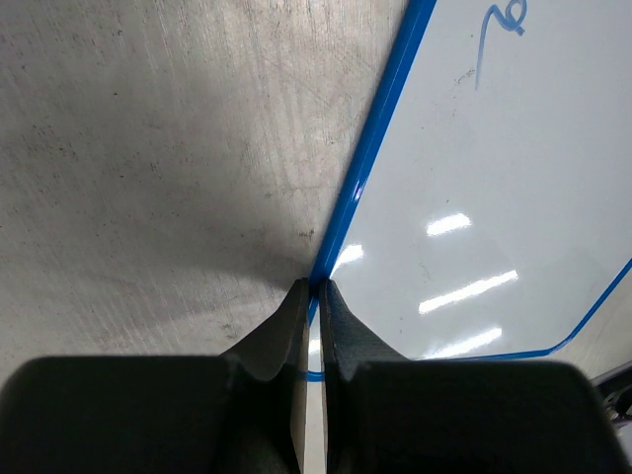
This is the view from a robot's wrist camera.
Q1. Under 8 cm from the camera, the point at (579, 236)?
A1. no

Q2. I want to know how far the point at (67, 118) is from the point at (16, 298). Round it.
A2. roughly 0.06 m

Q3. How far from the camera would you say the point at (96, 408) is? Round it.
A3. roughly 0.03 m

